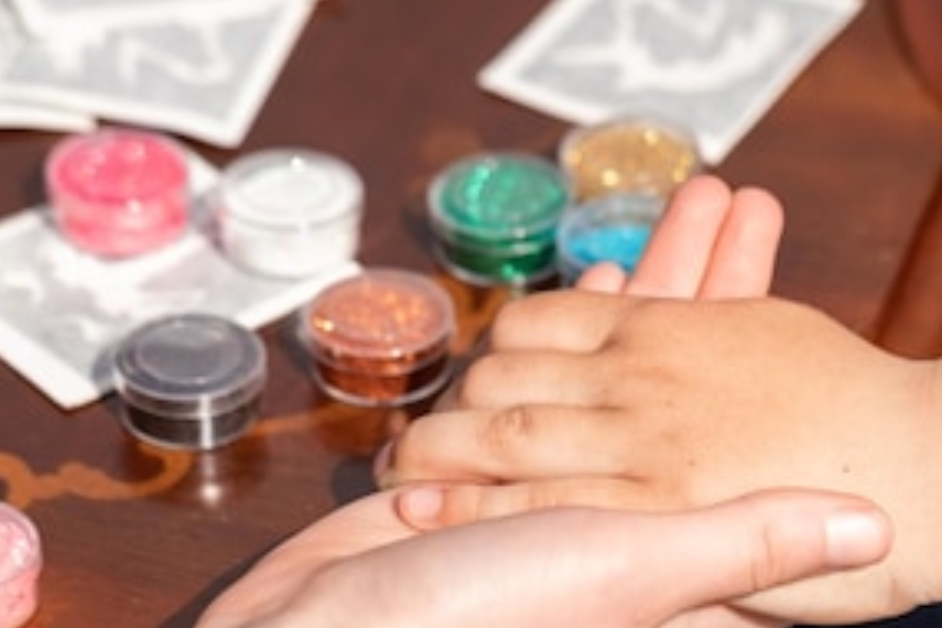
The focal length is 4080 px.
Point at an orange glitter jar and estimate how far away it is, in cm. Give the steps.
Location: (378, 338)
Endpoints: (302, 345), (454, 328)
Span in the image = sqrt((454 - 302)^2 + (345 - 328)^2) = 153 px
Real span ≈ 2.9 cm
Depth = focal length * real span / span in the image = 4080 * 2.9 / 153 = 77.3 cm
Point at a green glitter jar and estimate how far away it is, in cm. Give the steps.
Location: (497, 216)
Endpoints: (444, 266), (553, 163)
Span in the image = sqrt((553 - 444)^2 + (266 - 163)^2) = 150 px
Real span ≈ 3.0 cm
Depth = focal length * real span / span in the image = 4080 * 3.0 / 150 = 81.6 cm
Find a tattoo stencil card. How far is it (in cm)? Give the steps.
Location: (672, 41)
Endpoints: (480, 74), (857, 11)
Span in the image = sqrt((857 - 480)^2 + (74 - 11)^2) = 382 px
Real span ≈ 8.3 cm
Depth = focal length * real span / span in the image = 4080 * 8.3 / 382 = 88.6 cm
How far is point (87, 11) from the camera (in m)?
0.862
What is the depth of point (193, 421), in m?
0.763
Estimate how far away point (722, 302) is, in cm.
76.5
